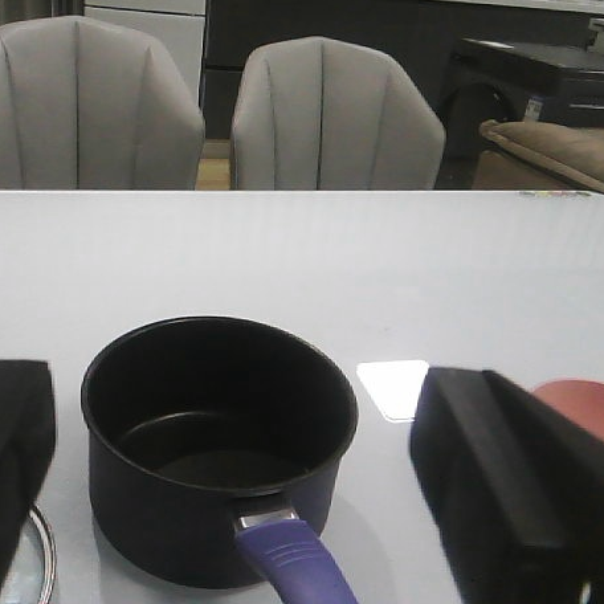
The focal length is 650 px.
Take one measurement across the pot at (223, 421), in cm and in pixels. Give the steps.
Physical size ≈ 14.4 cm
Edge pixels: (88, 458), (337, 460)
Size in pixels = √((337 - 88)² + (460 - 458)²) = 249 px
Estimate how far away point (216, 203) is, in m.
0.91
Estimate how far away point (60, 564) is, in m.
0.38
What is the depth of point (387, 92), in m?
1.40
